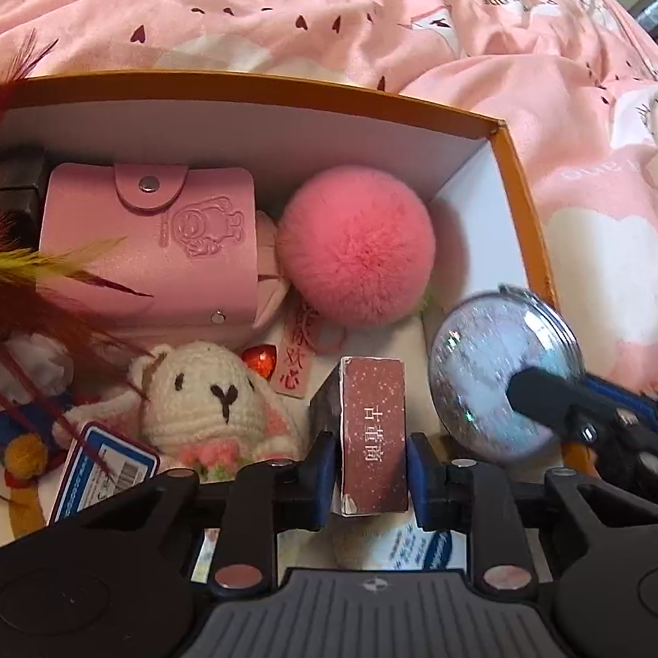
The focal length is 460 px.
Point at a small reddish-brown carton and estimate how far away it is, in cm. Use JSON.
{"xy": [372, 415], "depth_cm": 14.2}
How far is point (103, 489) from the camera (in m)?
0.138
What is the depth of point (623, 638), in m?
0.042
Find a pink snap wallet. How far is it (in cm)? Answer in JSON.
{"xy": [151, 242], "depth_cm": 18.5}
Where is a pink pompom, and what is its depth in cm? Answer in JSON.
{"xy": [357, 242], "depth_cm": 21.1}
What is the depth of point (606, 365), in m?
0.230
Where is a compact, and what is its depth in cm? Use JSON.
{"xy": [495, 377], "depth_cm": 18.1}
